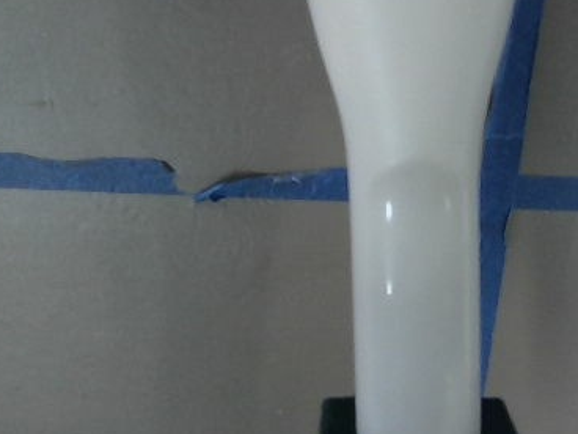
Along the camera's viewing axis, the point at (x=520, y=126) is 18 centimetres out.
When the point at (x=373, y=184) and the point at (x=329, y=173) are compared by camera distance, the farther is the point at (x=329, y=173).
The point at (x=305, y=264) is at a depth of 20 centimetres.
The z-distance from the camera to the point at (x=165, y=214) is 20 centimetres.
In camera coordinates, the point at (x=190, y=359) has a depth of 22 centimetres.
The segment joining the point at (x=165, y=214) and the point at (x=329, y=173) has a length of 5 centimetres.
